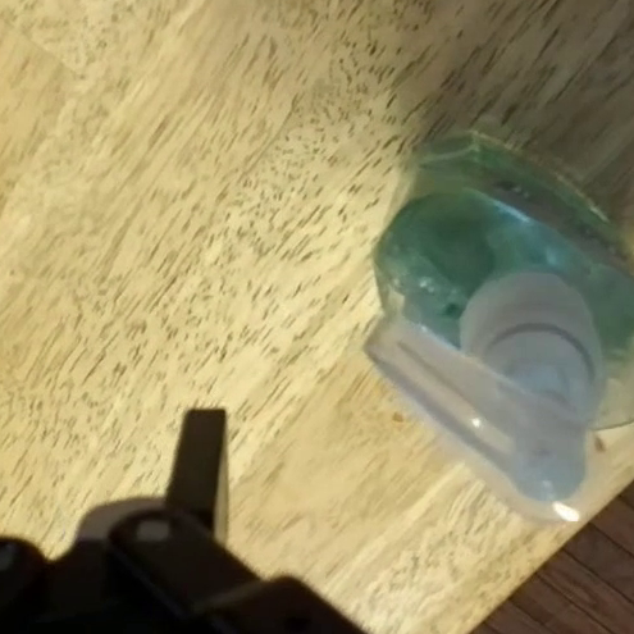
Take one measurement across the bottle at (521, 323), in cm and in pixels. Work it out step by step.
True size ~ 7.1 cm
Edges: (401, 205), (623, 423)
Size in the image = sqrt((623 - 401)**2 + (423 - 205)**2) = 311 px
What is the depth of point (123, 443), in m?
0.354
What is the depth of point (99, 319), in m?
0.339
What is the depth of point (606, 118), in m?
0.289
